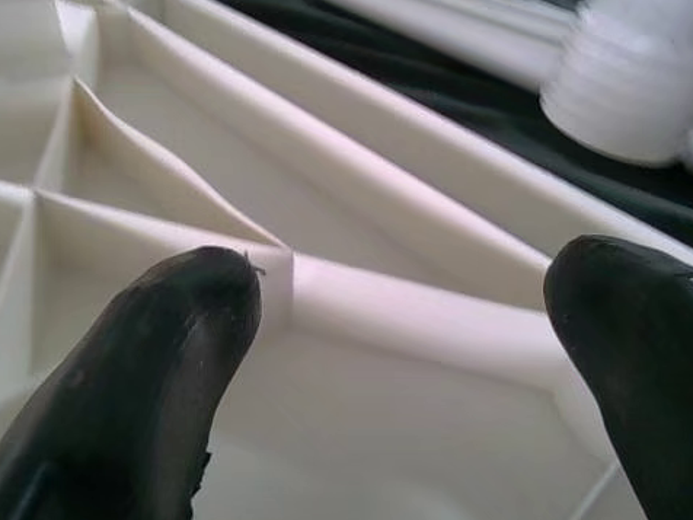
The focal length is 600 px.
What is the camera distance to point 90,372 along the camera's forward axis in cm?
6.2

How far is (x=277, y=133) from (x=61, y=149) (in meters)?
0.099

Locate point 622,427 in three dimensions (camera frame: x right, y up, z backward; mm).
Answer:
(37, -22, -78)

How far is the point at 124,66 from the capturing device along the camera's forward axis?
0.342 metres

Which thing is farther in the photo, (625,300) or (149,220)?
(149,220)

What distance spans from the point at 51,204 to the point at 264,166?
111 millimetres

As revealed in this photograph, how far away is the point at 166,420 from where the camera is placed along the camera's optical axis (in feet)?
0.212

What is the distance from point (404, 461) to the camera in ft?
0.578

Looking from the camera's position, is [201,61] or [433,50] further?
[433,50]

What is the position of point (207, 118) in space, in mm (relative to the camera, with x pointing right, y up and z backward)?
(-75, 77, -318)

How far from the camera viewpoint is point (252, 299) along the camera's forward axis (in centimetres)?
9.5

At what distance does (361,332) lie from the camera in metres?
0.195

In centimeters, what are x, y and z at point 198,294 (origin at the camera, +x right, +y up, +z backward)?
(-1.9, -0.4, -7.7)

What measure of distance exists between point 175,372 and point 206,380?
0.012 metres

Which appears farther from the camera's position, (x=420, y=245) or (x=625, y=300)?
(x=420, y=245)

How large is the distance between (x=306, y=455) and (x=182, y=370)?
0.110 meters

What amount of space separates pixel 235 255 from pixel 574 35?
0.341m

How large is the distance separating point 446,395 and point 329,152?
13.2cm

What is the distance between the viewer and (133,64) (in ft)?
1.131

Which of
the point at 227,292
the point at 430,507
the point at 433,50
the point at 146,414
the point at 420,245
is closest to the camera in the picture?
the point at 146,414

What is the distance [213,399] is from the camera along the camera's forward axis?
82 mm

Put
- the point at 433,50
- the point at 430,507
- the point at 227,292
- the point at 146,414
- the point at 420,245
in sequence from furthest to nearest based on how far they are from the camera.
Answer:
the point at 433,50 > the point at 420,245 > the point at 430,507 > the point at 227,292 > the point at 146,414

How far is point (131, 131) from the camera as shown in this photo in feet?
0.858
